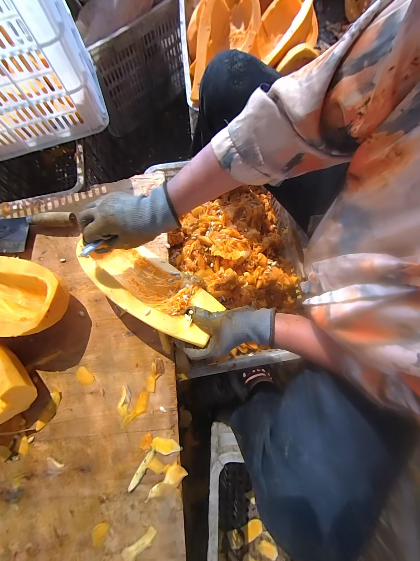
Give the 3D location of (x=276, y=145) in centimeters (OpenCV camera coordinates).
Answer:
(8.4, -16.9, 25.8)

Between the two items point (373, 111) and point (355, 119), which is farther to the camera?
point (355, 119)

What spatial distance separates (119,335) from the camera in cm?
41.0

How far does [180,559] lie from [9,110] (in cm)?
90.5

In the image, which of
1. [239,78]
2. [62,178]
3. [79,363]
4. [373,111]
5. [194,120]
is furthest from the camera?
[62,178]

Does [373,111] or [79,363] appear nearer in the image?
[373,111]

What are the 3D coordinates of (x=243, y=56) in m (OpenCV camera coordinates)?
(0.055, -0.365, 0.336)

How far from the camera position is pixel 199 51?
0.53 meters

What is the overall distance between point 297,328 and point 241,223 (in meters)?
0.32

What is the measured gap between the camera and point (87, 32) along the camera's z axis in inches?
24.98

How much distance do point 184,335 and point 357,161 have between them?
31.5 centimetres

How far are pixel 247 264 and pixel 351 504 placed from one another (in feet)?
1.32

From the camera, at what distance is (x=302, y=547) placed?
20.5 centimetres

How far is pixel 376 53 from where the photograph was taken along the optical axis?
160 millimetres

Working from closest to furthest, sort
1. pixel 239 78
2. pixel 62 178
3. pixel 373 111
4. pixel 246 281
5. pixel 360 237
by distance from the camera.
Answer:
pixel 373 111
pixel 360 237
pixel 239 78
pixel 246 281
pixel 62 178

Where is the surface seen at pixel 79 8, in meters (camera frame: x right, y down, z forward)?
(-0.413, -0.859, 0.649)

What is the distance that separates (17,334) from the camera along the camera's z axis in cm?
33.3

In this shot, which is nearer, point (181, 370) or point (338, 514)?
point (338, 514)

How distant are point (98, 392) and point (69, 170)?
0.88m

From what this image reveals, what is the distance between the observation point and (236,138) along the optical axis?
0.27 meters

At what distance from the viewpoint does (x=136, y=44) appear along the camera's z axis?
2.306ft

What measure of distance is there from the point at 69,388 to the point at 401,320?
50.8 cm

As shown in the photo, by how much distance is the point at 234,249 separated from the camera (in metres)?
0.48
